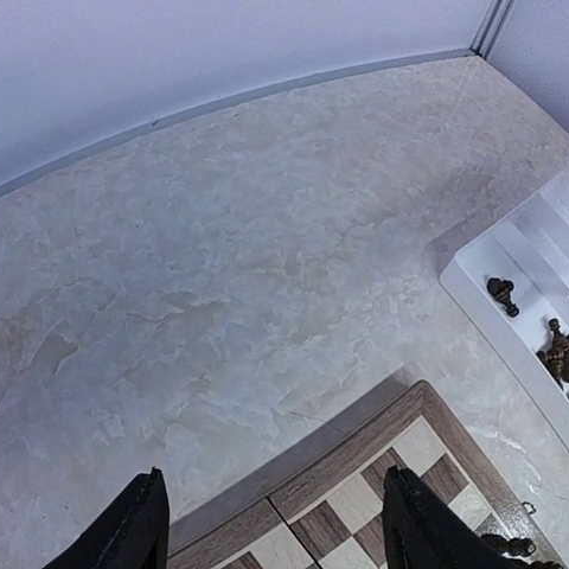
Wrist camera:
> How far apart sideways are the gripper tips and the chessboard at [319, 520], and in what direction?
right: 3.1 cm
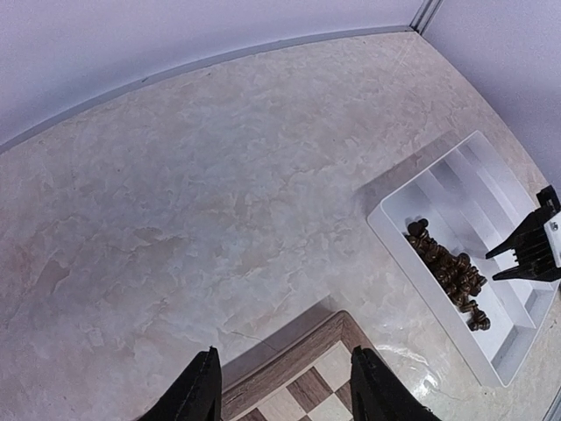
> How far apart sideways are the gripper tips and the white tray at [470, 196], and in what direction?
right: 27.0 cm
